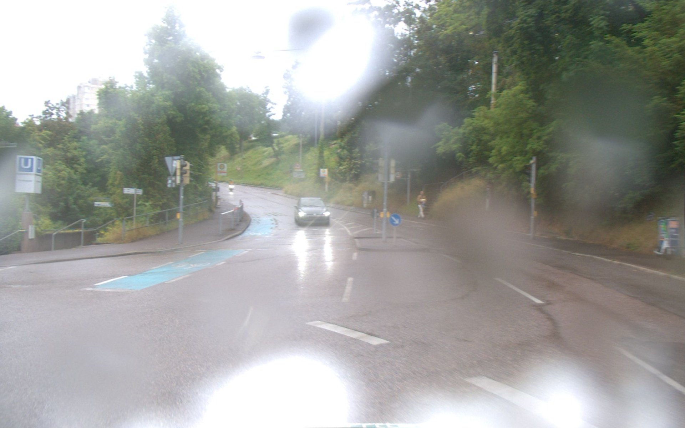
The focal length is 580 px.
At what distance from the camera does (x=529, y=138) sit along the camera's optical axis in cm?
2492

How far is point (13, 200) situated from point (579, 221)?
24555 millimetres

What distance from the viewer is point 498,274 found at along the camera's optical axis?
12.7 meters

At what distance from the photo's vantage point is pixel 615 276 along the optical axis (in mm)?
12863

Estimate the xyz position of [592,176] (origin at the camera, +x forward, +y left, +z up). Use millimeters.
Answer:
(23571, -9976, 1331)

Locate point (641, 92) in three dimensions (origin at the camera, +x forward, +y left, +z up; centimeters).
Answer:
(1576, -803, 309)

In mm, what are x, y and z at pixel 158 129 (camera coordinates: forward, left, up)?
(26863, 8821, 3612)

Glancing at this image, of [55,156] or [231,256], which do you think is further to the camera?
[55,156]

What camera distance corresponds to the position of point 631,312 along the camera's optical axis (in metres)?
8.58

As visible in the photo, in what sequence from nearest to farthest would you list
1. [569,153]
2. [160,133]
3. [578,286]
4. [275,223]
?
[578,286] → [569,153] → [160,133] → [275,223]

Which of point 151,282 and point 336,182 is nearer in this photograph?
point 151,282

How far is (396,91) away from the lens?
4474 centimetres

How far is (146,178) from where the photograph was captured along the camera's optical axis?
27.0 m

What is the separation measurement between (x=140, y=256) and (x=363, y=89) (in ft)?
96.7

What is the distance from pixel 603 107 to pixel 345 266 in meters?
9.26

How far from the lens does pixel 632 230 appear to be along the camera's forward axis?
20081mm

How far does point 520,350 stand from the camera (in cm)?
642

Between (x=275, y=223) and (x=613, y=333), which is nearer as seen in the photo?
(x=613, y=333)

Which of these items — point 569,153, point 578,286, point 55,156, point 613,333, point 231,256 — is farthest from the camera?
point 55,156

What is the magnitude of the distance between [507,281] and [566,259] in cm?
597

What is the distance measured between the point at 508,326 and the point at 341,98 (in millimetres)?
39521

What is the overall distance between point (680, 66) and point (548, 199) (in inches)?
461

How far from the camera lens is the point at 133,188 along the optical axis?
24474mm
